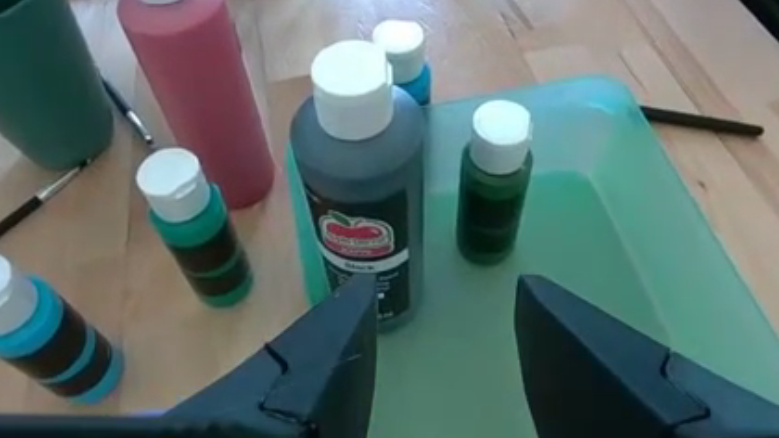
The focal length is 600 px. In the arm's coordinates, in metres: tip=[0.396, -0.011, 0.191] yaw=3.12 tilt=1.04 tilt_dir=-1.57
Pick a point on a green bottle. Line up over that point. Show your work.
Green bottle: pixel (498, 154)
Spot straight below the gripper: below the image
Error right in the image ~ 0.033 m
Error up in the image ~ 0.128 m
Image right, in the arm's axes = (cos(yaw), sin(yaw)) = (cos(3.12), sin(3.12)) = (-1.000, 0.022)
Image up, in the arm's axes = (-sin(yaw), cos(yaw)) = (-0.022, -1.000)
Move = error right * image right + error up * image up = 0.033 * (-1.000, 0.022) + 0.128 * (-0.022, -1.000) = (-0.036, -0.127) m
Goal = tip + move = (0.396, -0.011) + (-0.036, -0.127) = (0.360, -0.138) m
Distance to move = sqrt((-0.036)**2 + (-0.127)**2) = 0.132 m
Already lined up (within 0.02 m)? 0.132 >= 0.02, so no
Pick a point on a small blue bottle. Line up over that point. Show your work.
Small blue bottle: pixel (26, 325)
Spot straight below the gripper: below the image
Error right in the image ~ -0.164 m
Error up in the image ~ 0.059 m
Image right, in the arm's axes = (cos(yaw), sin(yaw)) = (cos(3.12), sin(3.12)) = (-1.000, 0.022)
Image up, in the arm's axes = (-sin(yaw), cos(yaw)) = (-0.022, -1.000)
Move = error right * image right + error up * image up = -0.164 * (-1.000, 0.022) + 0.059 * (-0.022, -1.000) = (0.163, -0.063) m
Goal = tip + move = (0.396, -0.011) + (0.163, -0.063) = (0.559, -0.074) m
Distance to move = sqrt(0.163**2 + (-0.063)**2) = 0.175 m
Already lined up (within 0.02 m)? 0.175 >= 0.02, so no
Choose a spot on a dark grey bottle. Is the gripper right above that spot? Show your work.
Dark grey bottle: pixel (357, 130)
Spot straight below the gripper: below the image
Error right in the image ~ -0.024 m
Error up in the image ~ 0.093 m
Image right, in the arm's axes = (cos(yaw), sin(yaw)) = (cos(3.12), sin(3.12)) = (-1.000, 0.022)
Image up, in the arm's axes = (-sin(yaw), cos(yaw)) = (-0.022, -1.000)
Move = error right * image right + error up * image up = -0.024 * (-1.000, 0.022) + 0.093 * (-0.022, -1.000) = (0.022, -0.094) m
Goal = tip + move = (0.396, -0.011) + (0.022, -0.094) = (0.418, -0.105) m
Distance to move = sqrt(0.022**2 + (-0.094)**2) = 0.097 m
Lined up (within 0.02 m)? 0.097 >= 0.02, so no
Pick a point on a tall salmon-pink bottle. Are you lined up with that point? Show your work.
Tall salmon-pink bottle: pixel (175, 21)
Spot straight below the gripper: below the image
Error right in the image ~ -0.107 m
Error up in the image ~ 0.172 m
Image right, in the arm's axes = (cos(yaw), sin(yaw)) = (cos(3.12), sin(3.12)) = (-1.000, 0.022)
Image up, in the arm's axes = (-sin(yaw), cos(yaw)) = (-0.022, -1.000)
Move = error right * image right + error up * image up = -0.107 * (-1.000, 0.022) + 0.172 * (-0.022, -1.000) = (0.103, -0.174) m
Goal = tip + move = (0.396, -0.011) + (0.103, -0.174) = (0.499, -0.185) m
Distance to move = sqrt(0.103**2 + (-0.174)**2) = 0.202 m
Lined up (within 0.02 m)? 0.202 >= 0.02, so no
